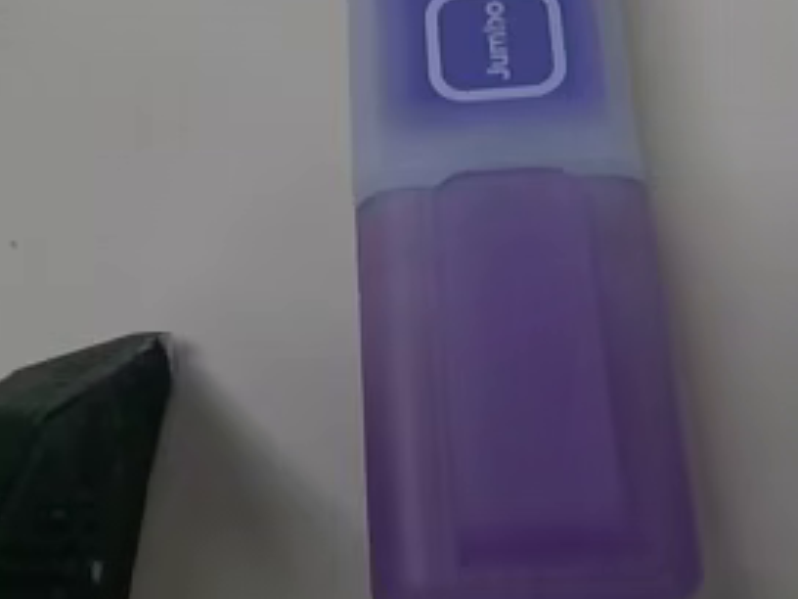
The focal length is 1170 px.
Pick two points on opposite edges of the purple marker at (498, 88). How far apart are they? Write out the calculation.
Actual size ≈ 2.2 cm
Edge pixels: (357, 97), (627, 80)
Apparent size = √((627 - 357)² + (97 - 80)²) = 271 px
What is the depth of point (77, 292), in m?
0.10
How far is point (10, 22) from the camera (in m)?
0.12
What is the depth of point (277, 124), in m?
0.11
